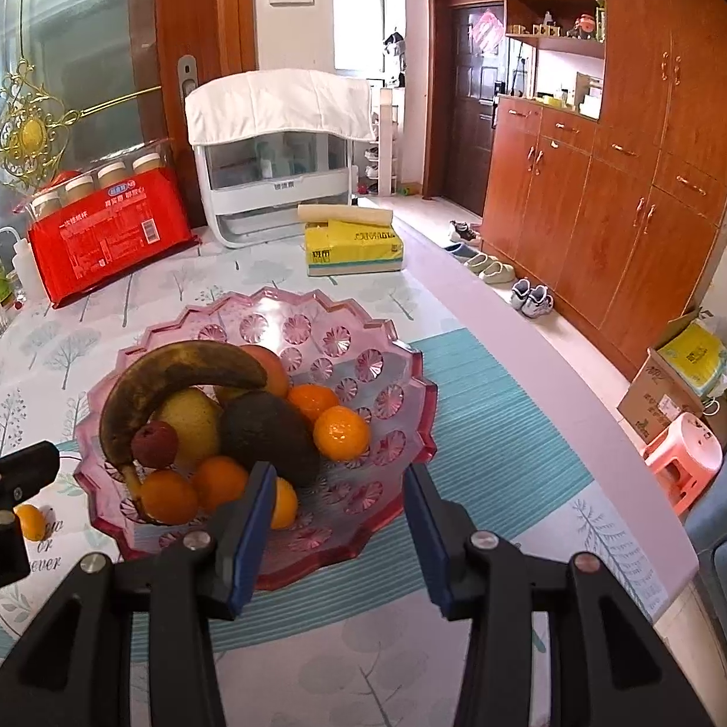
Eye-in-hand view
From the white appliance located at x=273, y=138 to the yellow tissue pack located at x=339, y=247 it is 23 cm.
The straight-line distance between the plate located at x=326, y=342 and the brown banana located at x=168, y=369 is 15 cm.
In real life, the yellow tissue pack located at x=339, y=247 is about 13 cm long.
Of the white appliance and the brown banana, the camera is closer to the brown banana.
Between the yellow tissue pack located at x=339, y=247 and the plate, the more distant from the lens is the yellow tissue pack.
